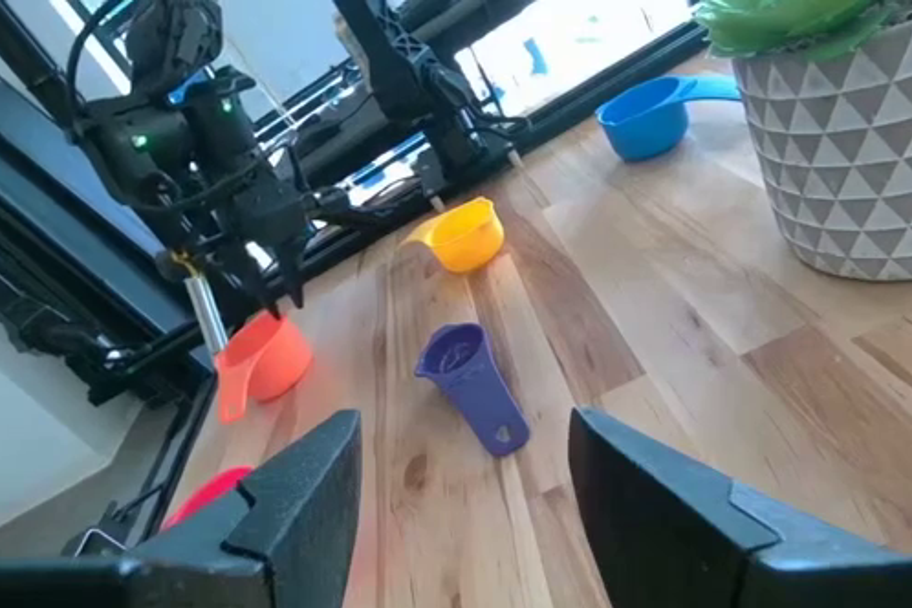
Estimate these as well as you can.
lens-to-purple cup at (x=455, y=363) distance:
0.439 meters
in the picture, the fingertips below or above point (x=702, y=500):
above
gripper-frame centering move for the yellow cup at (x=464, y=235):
0.031 meters right, then 0.051 meters down
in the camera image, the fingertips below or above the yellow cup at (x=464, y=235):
below
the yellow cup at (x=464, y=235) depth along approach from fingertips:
0.430 meters
